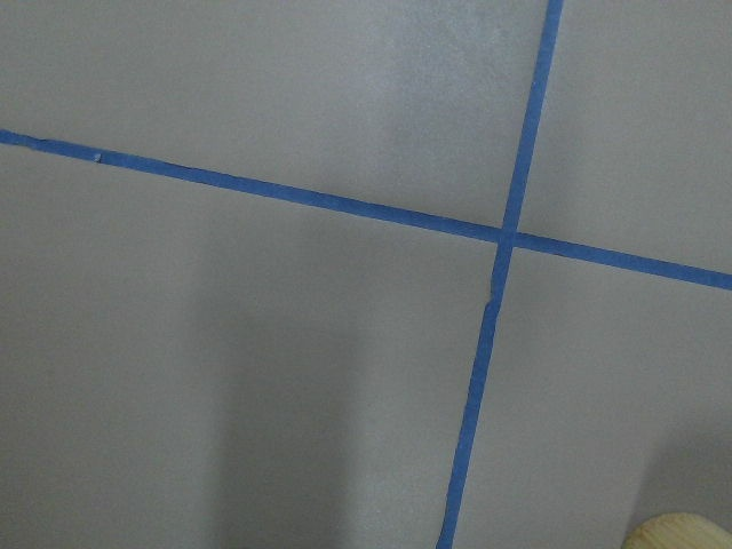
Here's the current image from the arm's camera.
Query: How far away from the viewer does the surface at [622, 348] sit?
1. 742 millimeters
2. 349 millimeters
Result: 2
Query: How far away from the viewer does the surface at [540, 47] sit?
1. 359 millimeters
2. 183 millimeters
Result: 1
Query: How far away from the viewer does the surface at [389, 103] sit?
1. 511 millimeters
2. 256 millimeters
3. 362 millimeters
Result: 3
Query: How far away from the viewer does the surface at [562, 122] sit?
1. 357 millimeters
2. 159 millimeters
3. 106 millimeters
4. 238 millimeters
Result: 1
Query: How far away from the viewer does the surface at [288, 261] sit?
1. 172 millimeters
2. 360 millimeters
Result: 2
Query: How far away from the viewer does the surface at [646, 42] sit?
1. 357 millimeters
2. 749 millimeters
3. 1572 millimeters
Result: 1
